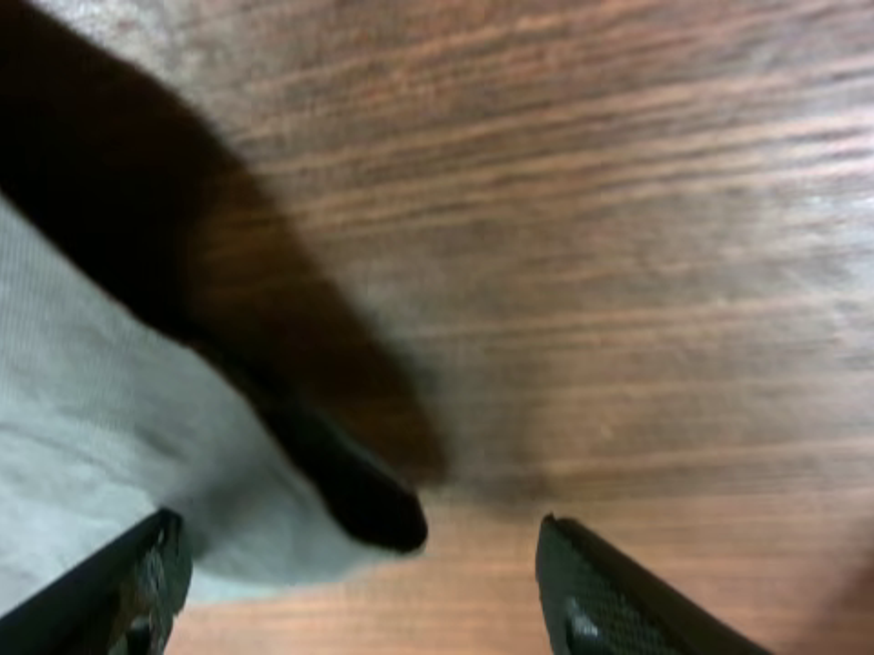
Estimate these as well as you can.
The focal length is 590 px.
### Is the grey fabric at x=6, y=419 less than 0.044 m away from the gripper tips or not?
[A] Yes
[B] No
[B] No

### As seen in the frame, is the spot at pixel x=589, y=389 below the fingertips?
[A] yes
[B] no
[B] no

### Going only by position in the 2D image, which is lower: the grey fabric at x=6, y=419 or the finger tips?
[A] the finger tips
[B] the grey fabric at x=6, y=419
[A] the finger tips

